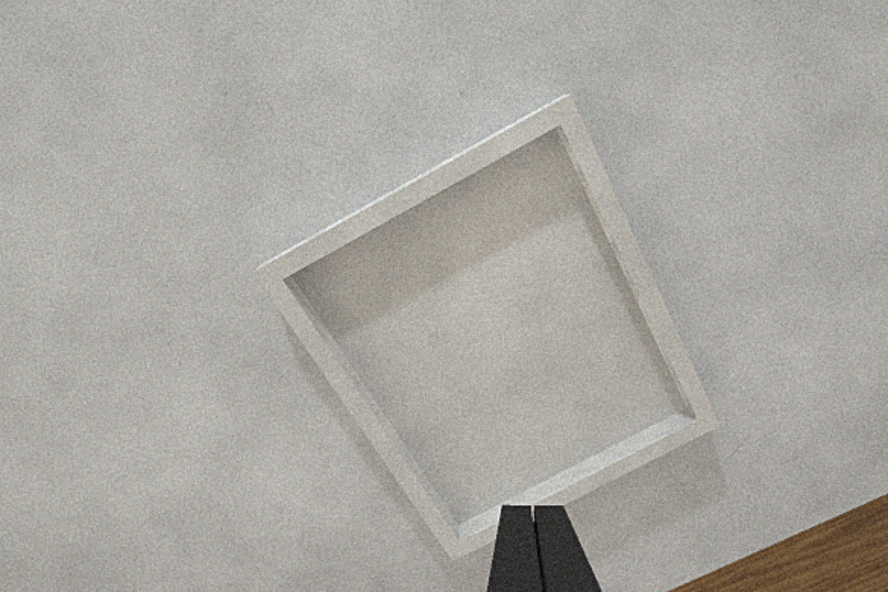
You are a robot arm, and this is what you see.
For a straight-on approach to the spot at pixel (88, 210), shift the end effector 16 cm left and 7 cm up.
To grasp the spot at pixel (311, 469), the jaws have to slide left.
Straight-line range from the fingertips to the tray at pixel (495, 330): 12 cm.
